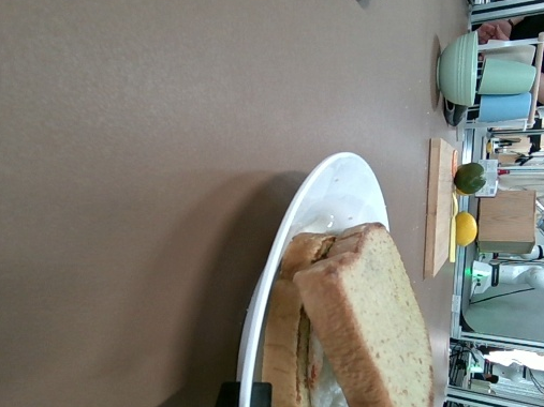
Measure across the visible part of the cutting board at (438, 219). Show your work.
Actual size ≈ 24.3 cm
Endpoints: (436, 275), (443, 139)
Size in pixels = √((443 - 436)² + (275 - 139)²) = 136 px
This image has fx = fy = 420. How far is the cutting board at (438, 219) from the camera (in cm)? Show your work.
Distance from the camera = focal length × actual size / size in pixels = 420 × 24.3 / 136 = 75.0 cm
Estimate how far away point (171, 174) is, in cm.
14.5
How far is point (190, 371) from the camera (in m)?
0.161
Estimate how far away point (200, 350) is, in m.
0.165
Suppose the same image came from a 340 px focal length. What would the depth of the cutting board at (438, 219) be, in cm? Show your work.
Distance from the camera = focal length × actual size / size in pixels = 340 × 24.3 / 136 = 60.8 cm
